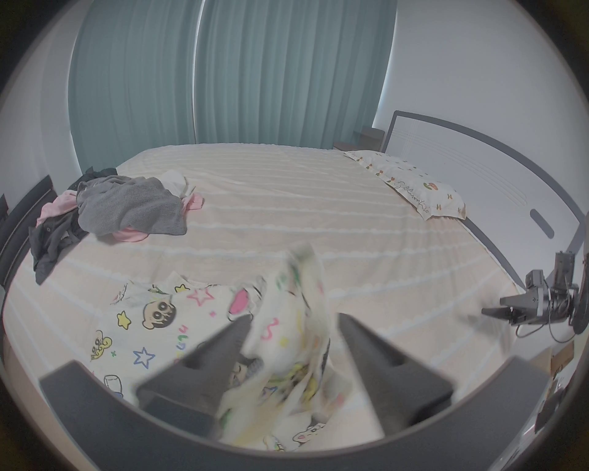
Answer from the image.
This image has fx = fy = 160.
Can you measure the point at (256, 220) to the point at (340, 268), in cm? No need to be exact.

Straight line: 21 centimeters.

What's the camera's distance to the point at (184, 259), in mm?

Its depth is about 244 millimeters.

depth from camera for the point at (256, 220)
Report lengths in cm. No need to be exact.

Depth: 35 centimeters.

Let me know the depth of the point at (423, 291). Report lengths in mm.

It's roughly 254 millimeters from the lens.

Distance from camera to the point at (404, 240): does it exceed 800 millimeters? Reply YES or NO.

NO

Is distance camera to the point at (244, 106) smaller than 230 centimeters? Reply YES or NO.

YES

